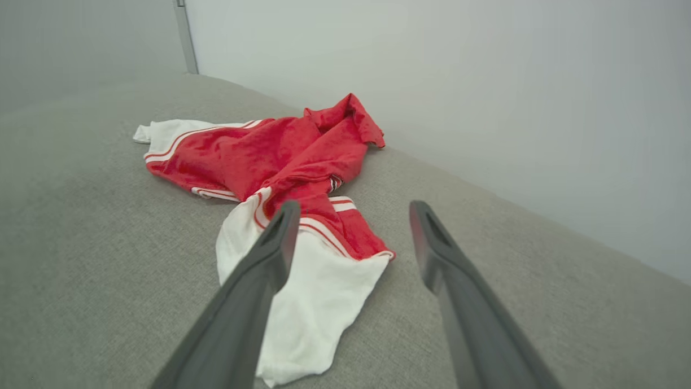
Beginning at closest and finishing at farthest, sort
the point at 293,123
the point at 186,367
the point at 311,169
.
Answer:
the point at 186,367, the point at 311,169, the point at 293,123

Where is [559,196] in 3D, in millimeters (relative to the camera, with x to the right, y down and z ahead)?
(383, 3, 477)

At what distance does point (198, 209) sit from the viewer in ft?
0.875

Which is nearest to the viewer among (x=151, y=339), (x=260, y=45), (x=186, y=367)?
(x=186, y=367)

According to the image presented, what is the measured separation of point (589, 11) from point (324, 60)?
0.463 metres

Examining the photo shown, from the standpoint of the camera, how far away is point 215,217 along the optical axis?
0.263m

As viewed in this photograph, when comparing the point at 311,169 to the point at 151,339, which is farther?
the point at 311,169

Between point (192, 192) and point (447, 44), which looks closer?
point (192, 192)

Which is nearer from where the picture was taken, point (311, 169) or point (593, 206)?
point (311, 169)

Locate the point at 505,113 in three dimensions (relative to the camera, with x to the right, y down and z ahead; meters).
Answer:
(0.276, -0.140, 0.465)

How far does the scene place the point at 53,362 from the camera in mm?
168

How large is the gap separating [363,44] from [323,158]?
35.5 cm

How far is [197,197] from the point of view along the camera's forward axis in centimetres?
27.9

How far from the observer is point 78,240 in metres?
0.231

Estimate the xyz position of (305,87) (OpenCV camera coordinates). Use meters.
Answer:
(-0.098, -0.264, 0.676)

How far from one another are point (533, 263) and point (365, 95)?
1.490ft

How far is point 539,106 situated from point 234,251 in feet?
1.622

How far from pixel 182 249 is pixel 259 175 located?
94 mm

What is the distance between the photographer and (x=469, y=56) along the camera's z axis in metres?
0.455

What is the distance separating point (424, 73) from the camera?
507 millimetres

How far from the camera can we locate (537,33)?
15.45 inches

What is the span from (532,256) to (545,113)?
280mm

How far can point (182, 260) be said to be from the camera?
22.6cm
